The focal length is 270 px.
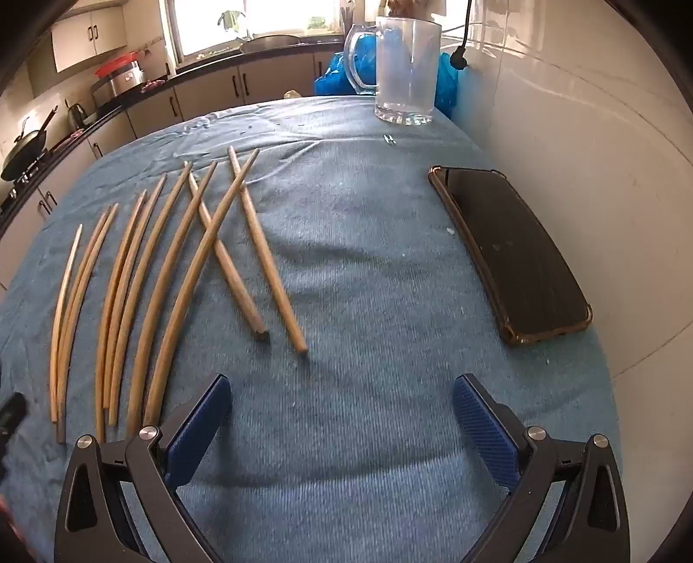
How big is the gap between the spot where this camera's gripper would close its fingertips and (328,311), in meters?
0.03

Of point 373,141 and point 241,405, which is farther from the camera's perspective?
point 373,141

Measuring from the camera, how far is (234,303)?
137mm

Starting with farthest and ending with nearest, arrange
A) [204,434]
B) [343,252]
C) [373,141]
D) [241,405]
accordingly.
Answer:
1. [373,141]
2. [343,252]
3. [241,405]
4. [204,434]

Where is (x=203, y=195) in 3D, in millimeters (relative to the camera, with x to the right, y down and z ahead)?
(-120, -90, 195)

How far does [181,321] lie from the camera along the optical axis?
12.6 centimetres

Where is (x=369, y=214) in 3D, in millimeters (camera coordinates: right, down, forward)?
(18, -57, 174)

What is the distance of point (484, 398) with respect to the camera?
8.5 cm

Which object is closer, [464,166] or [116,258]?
[116,258]

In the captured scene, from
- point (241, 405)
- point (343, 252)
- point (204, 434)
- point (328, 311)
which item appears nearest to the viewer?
point (204, 434)

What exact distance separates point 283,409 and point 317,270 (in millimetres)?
77

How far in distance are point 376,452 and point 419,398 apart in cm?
3.1

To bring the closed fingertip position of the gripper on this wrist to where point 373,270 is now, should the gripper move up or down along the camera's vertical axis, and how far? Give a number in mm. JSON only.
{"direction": "up", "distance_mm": 53}

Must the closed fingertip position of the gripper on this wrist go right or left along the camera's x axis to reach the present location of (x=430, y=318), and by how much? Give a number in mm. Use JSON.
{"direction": "right", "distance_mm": 44}

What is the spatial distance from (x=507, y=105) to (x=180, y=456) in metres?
0.53

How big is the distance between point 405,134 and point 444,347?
0.817 feet

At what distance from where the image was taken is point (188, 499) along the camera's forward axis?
0.08 meters

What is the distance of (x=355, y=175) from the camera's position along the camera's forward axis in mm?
201

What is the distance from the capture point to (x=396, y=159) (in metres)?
0.22

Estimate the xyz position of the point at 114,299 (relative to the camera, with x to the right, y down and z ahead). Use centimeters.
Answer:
(-15.9, 0.0, 13.6)

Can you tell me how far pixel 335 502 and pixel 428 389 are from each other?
6.4 cm

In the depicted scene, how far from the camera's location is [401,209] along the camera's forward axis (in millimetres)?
177

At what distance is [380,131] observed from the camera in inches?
10.10

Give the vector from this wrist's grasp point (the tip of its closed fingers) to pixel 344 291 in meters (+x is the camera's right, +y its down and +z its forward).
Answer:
(0.000, -0.040, 0.011)

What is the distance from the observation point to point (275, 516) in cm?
8.0

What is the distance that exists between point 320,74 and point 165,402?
1.39m

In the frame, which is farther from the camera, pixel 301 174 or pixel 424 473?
pixel 301 174
